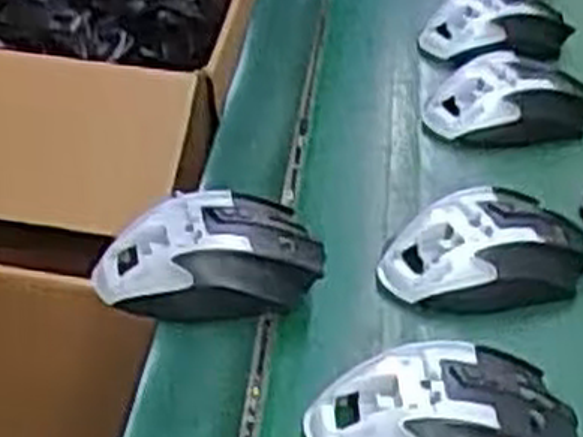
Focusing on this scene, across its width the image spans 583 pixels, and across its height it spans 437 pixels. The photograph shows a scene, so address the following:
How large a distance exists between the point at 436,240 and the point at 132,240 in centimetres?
16.1

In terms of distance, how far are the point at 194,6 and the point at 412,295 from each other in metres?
0.802

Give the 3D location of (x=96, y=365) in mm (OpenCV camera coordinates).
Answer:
(-145, 110, 855)

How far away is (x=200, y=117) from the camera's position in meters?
1.063

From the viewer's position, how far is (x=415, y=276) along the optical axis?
0.622 m

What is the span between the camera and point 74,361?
0.855 metres

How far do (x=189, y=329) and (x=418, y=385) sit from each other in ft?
0.403

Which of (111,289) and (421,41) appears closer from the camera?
(111,289)

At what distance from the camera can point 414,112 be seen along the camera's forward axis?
80.0 centimetres

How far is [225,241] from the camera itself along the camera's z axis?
581 mm

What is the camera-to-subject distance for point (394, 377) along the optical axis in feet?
1.696

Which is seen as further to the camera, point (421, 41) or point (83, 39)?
point (83, 39)

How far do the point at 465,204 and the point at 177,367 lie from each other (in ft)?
0.609

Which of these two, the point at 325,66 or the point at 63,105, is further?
the point at 63,105

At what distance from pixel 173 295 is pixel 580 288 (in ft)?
0.728

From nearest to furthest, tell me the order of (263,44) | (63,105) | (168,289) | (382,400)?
(382,400), (168,289), (263,44), (63,105)

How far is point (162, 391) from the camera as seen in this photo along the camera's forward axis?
535 millimetres

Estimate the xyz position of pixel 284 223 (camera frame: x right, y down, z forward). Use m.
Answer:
(-0.004, 0.003, 0.618)

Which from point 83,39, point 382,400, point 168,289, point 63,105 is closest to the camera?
point 382,400

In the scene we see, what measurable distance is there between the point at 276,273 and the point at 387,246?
0.078m

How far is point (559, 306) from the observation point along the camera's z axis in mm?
624

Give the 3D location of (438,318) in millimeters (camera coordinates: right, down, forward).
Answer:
(77, 53, 618)

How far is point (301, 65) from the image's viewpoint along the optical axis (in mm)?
797
